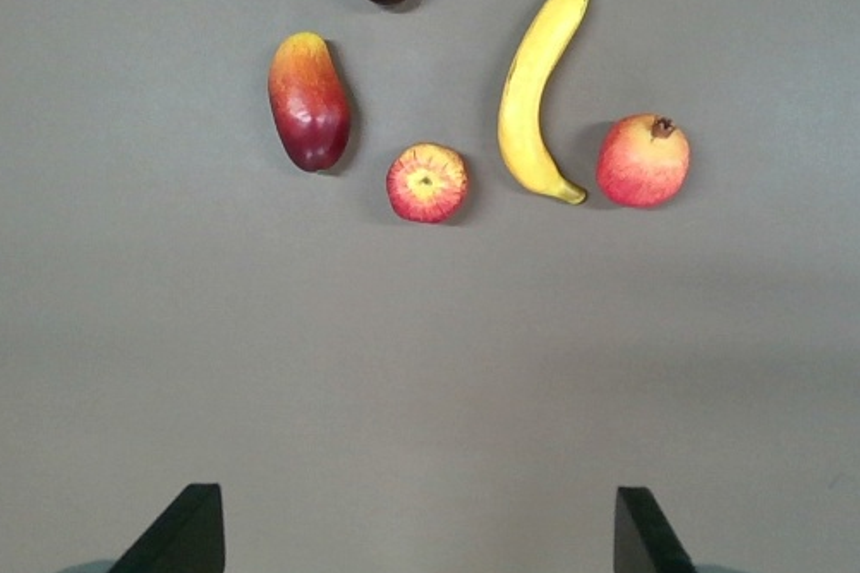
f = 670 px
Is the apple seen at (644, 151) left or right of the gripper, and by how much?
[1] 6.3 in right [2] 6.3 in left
[1]
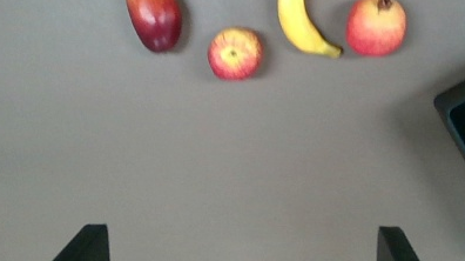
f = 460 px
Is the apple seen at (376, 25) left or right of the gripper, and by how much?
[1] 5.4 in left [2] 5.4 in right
[2]
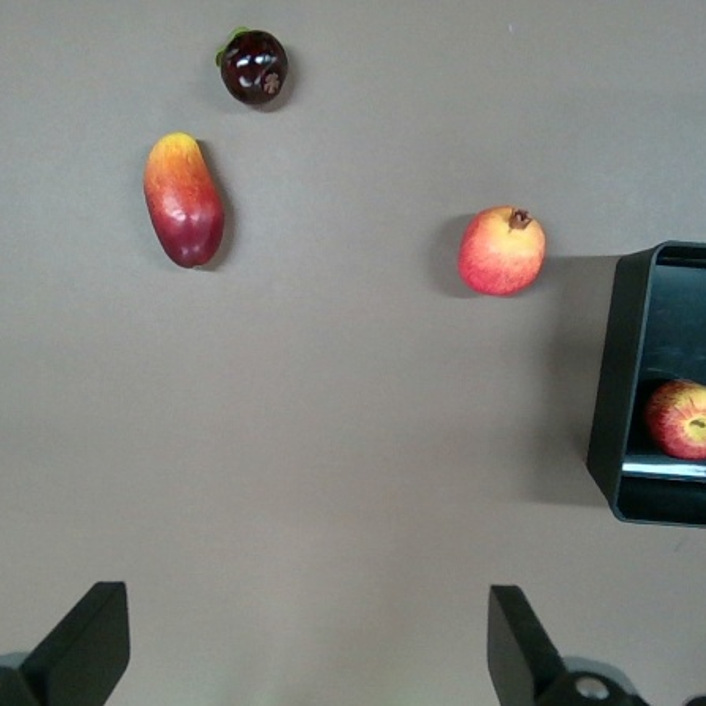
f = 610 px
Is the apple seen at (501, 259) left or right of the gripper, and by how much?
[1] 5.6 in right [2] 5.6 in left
[1]
